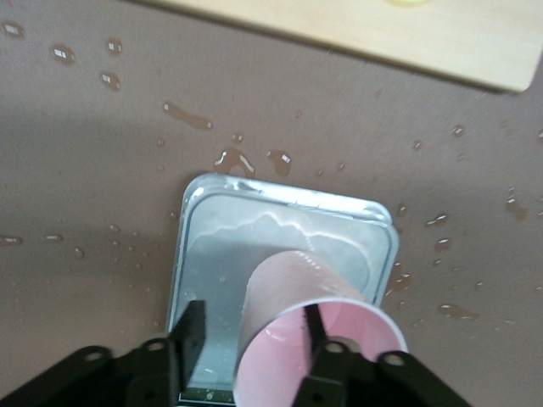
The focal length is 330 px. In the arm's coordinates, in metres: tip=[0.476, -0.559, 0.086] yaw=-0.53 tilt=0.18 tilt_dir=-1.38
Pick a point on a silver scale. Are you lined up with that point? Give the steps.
Silver scale: at (204, 220)
Going straight down, the gripper lands at: (249, 293)
Error right in the picture ≈ -0.025 m
Error up in the picture ≈ 0.045 m
Picture right, in the arm's axes = (cos(yaw), sin(yaw)) = (cos(-0.53), sin(-0.53)) = (0.863, -0.506)
Picture up, in the arm's axes = (-sin(yaw), cos(yaw)) = (0.506, 0.863)
Move = error right × picture right + error up × picture up = -0.025 × (0.863, -0.506) + 0.045 × (0.506, 0.863) = (0.001, 0.051) m
New position = tip + move = (0.476, -0.559) + (0.001, 0.051) = (0.477, -0.508) m
Distance to move = √(0.001² + 0.051²) = 0.051 m
Lined up (within 0.02 m)? 0.051 ≥ 0.02, so no
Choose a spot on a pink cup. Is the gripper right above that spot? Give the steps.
Pink cup: at (288, 297)
Going straight down, the gripper lands at: (249, 293)
Error right in the picture ≈ 0.015 m
Error up in the picture ≈ 0.028 m
Picture right, in the arm's axes = (cos(yaw), sin(yaw)) = (cos(-0.53), sin(-0.53)) = (0.863, -0.506)
Picture up, in the arm's axes = (-sin(yaw), cos(yaw)) = (0.506, 0.863)
Move = error right × picture right + error up × picture up = 0.015 × (0.863, -0.506) + 0.028 × (0.506, 0.863) = (0.027, 0.017) m
New position = tip + move = (0.476, -0.559) + (0.027, 0.017) = (0.503, -0.542) m
Distance to move = √(0.027² + 0.017²) = 0.032 m
Lined up (within 0.02 m)? 0.032 ≥ 0.02, so no
